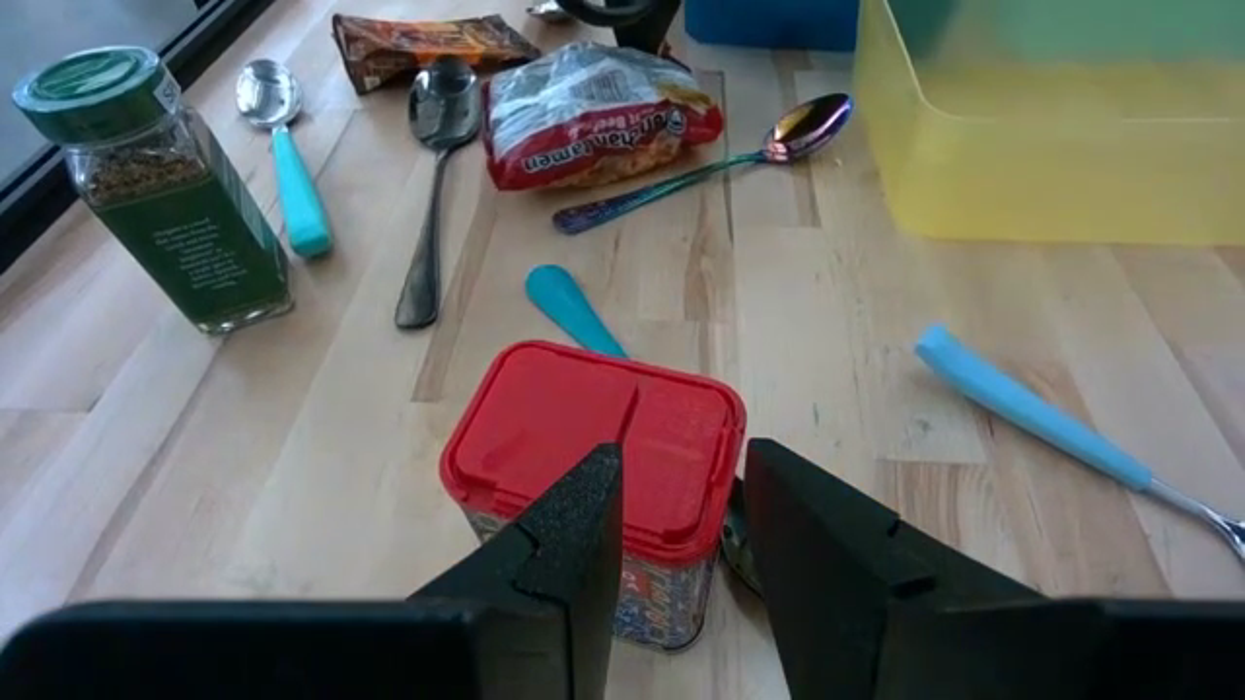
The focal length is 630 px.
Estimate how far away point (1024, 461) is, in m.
0.224
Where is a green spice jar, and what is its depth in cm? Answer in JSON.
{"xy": [152, 175], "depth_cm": 22.2}
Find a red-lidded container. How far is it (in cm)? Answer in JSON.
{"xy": [569, 399], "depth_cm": 15.0}
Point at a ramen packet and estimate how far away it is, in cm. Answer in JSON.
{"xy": [598, 109], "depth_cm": 30.6}
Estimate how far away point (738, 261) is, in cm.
29.5
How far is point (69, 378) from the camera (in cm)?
26.6
